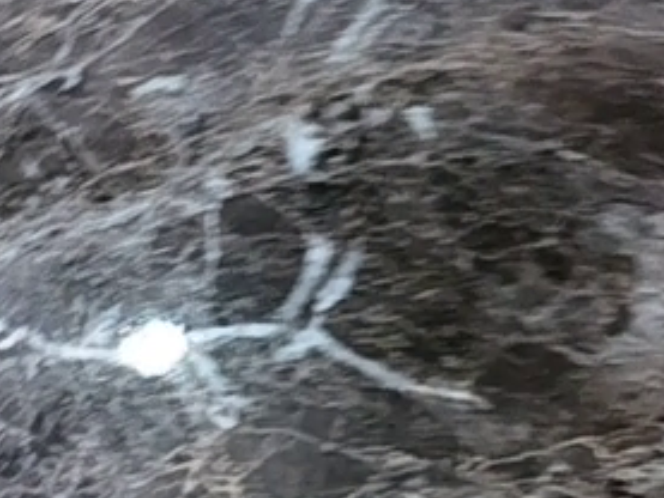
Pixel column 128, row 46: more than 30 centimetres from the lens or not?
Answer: No
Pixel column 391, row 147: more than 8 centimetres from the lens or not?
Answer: Yes
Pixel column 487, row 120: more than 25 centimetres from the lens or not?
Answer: No
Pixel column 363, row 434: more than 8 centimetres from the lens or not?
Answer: Yes
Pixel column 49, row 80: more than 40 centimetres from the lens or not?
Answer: No
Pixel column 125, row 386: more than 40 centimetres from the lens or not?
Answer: No
